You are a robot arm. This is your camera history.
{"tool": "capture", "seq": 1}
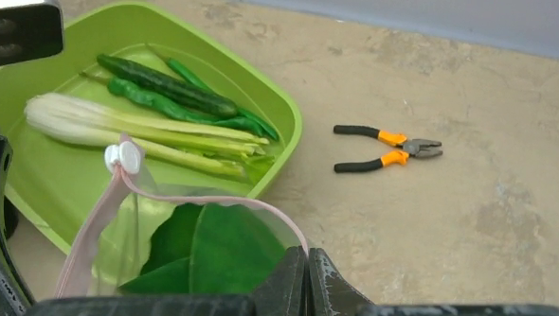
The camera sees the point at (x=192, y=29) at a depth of fifty-four centimetres.
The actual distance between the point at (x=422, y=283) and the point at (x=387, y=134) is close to nineteen centimetres.
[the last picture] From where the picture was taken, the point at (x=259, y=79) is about fifty centimetres away.
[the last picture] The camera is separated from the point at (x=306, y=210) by forty-nine centimetres.
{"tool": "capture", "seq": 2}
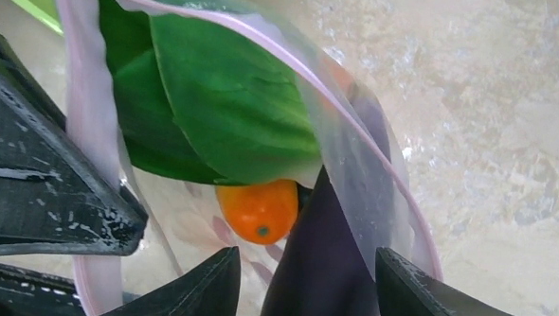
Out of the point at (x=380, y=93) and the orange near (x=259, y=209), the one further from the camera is the point at (x=380, y=93).
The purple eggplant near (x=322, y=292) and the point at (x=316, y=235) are two centimetres apart.
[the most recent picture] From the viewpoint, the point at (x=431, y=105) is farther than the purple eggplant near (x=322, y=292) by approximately twenty-seven centimetres.
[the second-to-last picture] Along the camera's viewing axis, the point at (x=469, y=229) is forty-seven centimetres out.
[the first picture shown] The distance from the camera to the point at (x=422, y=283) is forty-four centimetres.
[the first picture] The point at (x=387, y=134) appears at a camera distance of fifty-three centimetres.
